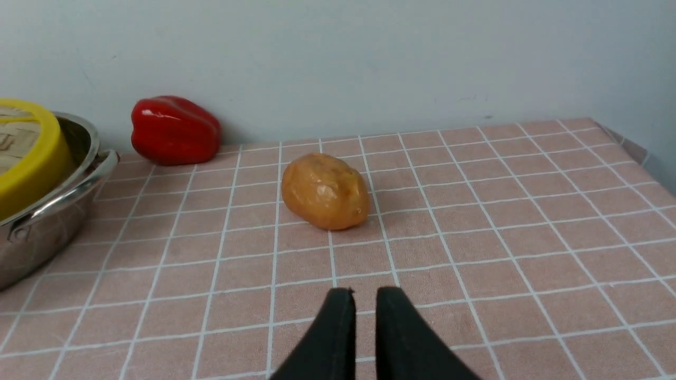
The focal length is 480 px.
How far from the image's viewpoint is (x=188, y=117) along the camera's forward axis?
54.1 cm

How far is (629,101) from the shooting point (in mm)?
604

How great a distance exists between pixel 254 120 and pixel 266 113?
1.7 centimetres

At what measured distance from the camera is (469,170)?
51.7 centimetres

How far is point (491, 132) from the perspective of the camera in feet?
1.934

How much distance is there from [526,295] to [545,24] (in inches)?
13.29

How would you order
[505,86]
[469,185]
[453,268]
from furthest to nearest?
[505,86] → [469,185] → [453,268]

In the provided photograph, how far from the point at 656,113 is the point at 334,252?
1.575ft

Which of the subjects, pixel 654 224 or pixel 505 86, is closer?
pixel 654 224

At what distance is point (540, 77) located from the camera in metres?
0.579

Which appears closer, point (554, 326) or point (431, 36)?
point (554, 326)

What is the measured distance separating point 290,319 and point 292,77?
30.6 cm

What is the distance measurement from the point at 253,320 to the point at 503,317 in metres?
0.182

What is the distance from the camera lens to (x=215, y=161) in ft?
1.897

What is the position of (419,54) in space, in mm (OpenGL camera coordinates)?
(82, 166, -551)

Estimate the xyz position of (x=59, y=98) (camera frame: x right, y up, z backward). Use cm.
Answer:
(-32.6, 11.4, -54.5)

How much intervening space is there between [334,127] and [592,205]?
30.3 centimetres

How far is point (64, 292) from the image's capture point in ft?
1.311

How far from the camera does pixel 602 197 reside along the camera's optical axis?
45.7 centimetres

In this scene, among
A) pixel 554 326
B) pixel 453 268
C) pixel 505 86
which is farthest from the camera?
pixel 505 86

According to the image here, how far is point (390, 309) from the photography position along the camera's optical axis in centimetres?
10.1

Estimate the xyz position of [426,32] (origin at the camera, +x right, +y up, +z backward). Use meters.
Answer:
(0.088, 0.186, -0.537)

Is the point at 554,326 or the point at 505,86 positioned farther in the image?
the point at 505,86
